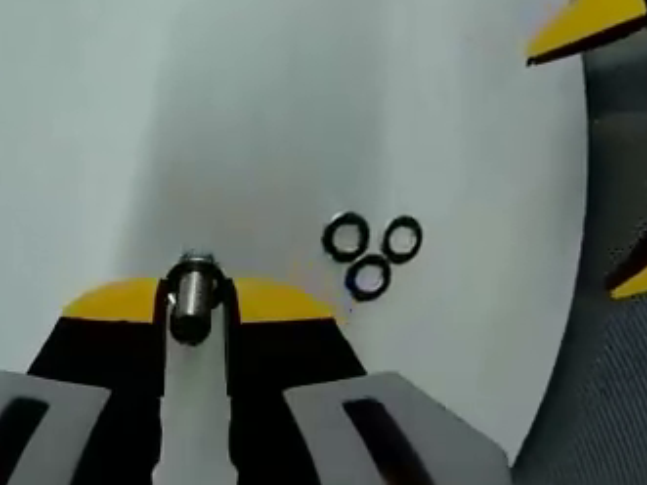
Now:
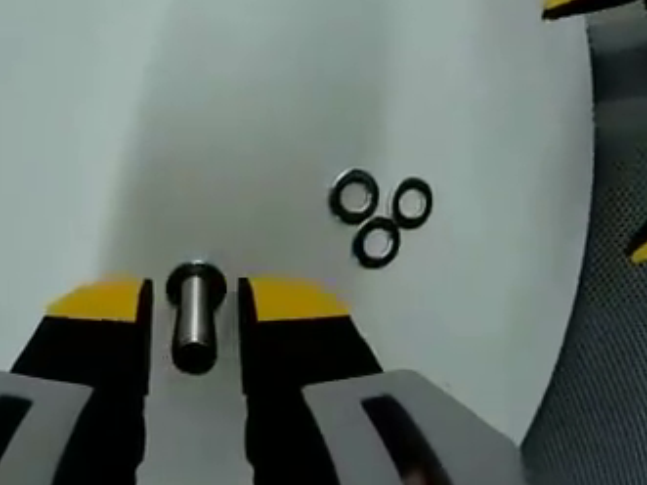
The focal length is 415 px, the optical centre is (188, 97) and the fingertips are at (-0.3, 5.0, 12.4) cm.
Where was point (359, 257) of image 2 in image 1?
[351, 290]
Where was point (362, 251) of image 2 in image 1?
[354, 285]
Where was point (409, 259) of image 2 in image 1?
[400, 288]
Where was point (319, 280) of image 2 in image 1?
[304, 286]
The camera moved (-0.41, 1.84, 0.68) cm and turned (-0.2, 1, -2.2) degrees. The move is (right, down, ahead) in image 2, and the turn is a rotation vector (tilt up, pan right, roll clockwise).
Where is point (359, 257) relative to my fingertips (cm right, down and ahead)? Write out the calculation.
Same point in image 1: (351, 290)
Lens distortion: too large to triangulate
Estimated depth ~ 13.3 cm
Right of the camera ~ 6.2 cm
Down from the camera ~ 5.8 cm
From the fingertips = (right, down, depth) - fingertips = (6.2, 5.8, 13.3) - (-0.3, 5.0, 12.4) = (6.5, 0.8, 0.9) cm
Is that point where the fingertips would close? no
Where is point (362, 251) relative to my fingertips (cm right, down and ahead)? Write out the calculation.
Same point in image 1: (354, 285)
Lens distortion: too large to triangulate
Estimated depth ~ 13.4 cm
Right of the camera ~ 6.3 cm
Down from the camera ~ 5.6 cm
From the fingertips = (right, down, depth) - fingertips = (6.3, 5.6, 13.4) - (-0.3, 5.0, 12.4) = (6.6, 0.6, 1.0) cm
Is that point where the fingertips would close? no
